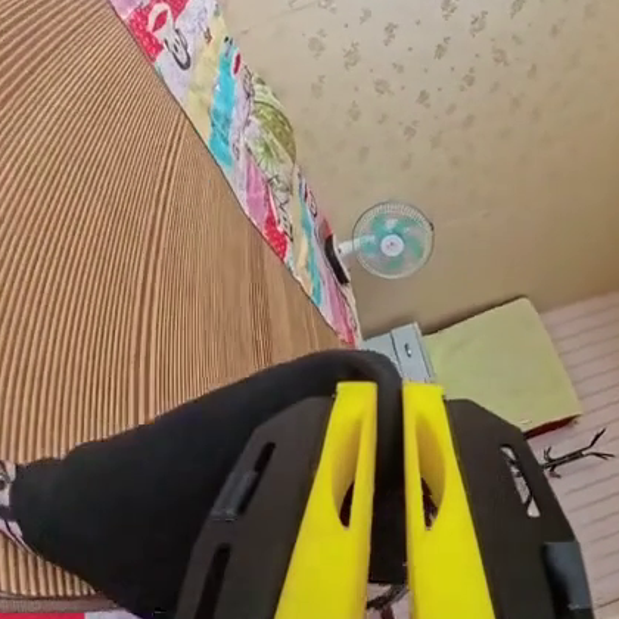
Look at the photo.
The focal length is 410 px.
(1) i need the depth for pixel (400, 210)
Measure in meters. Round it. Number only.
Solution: 2.3
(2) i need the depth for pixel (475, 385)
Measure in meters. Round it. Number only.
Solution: 3.3
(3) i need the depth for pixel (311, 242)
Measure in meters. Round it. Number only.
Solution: 2.1
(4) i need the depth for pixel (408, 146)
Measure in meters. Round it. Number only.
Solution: 2.3
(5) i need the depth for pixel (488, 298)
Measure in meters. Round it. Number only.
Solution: 3.5
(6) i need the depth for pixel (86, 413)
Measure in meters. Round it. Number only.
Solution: 0.5
